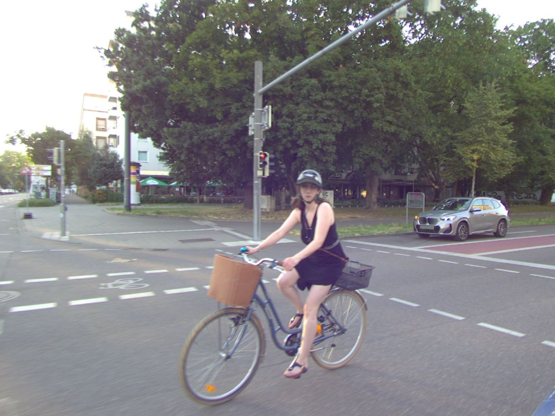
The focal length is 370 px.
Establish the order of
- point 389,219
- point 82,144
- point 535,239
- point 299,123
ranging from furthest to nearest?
1. point 82,144
2. point 389,219
3. point 299,123
4. point 535,239

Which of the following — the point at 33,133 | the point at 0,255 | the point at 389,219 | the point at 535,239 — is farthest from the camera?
the point at 33,133

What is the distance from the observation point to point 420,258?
31.1ft

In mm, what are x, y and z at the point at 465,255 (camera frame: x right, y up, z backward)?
(4908, -1201, -9938)

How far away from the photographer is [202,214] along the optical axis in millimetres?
21294

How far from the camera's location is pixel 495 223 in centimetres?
1500

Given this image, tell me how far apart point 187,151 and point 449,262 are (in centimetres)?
1269

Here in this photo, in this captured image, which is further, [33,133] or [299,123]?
[33,133]

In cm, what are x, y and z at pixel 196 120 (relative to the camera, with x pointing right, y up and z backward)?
(-447, 465, -2048)

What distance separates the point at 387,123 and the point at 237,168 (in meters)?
8.55

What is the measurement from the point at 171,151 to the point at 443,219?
18.3 metres

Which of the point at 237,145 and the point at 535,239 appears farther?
the point at 237,145

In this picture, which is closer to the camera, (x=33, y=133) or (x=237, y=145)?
(x=237, y=145)

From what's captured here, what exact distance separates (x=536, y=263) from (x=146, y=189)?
48.1m

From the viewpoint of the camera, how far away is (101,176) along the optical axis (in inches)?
1543

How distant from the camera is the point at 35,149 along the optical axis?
140 feet

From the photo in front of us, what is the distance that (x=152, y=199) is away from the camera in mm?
41464

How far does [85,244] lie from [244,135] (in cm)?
911

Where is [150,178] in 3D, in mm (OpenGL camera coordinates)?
(-15060, 3424, -43829)

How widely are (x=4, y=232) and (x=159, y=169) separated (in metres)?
38.3

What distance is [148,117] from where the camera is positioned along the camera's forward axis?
20002mm

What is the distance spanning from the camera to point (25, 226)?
16455 mm

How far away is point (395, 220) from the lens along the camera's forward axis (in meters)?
19.8
